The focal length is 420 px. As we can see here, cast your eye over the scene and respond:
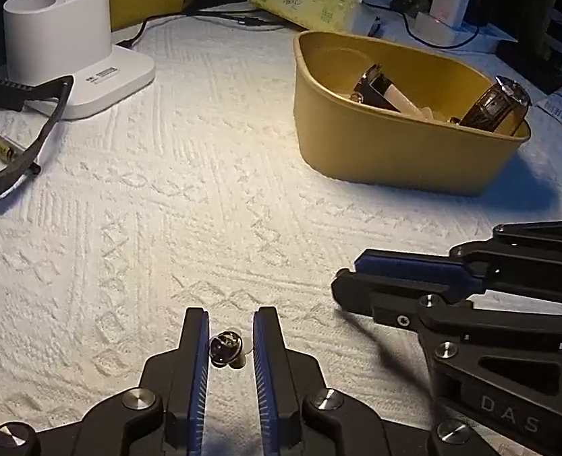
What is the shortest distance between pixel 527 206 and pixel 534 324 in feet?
0.673

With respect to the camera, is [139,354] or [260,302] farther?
[260,302]

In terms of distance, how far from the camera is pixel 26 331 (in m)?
0.141

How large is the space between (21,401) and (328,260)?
0.151 metres

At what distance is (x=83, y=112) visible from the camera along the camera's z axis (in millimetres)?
245

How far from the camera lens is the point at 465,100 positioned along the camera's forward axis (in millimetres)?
309

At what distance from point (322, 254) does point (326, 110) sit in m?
0.078

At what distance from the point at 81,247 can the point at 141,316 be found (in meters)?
0.048

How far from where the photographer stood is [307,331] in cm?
17.5

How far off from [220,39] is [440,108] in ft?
0.712

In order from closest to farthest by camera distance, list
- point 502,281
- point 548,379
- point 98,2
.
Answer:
1. point 548,379
2. point 502,281
3. point 98,2

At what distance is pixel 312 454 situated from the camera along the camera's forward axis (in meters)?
0.070

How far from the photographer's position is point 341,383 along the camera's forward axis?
0.525ft

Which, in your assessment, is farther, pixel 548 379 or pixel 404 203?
pixel 404 203

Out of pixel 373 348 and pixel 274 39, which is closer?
pixel 373 348

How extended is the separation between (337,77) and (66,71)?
0.206 meters

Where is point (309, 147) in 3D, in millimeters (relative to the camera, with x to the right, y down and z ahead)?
(18, -49, 248)

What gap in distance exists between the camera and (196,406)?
0.079 metres

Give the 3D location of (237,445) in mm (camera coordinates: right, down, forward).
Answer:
(-14, 78, 133)

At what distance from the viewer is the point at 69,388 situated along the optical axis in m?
0.131

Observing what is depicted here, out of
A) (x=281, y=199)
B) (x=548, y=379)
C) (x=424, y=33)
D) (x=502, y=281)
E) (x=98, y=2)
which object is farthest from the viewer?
(x=424, y=33)

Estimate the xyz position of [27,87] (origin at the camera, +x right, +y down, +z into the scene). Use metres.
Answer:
(-0.168, -0.094, 0.229)

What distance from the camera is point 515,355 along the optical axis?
0.107 metres
